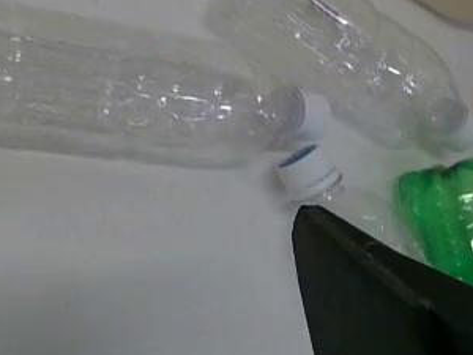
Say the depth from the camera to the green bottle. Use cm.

38.9 cm

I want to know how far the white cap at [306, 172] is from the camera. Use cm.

34.5 cm

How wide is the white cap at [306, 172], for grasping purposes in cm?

3.1 cm

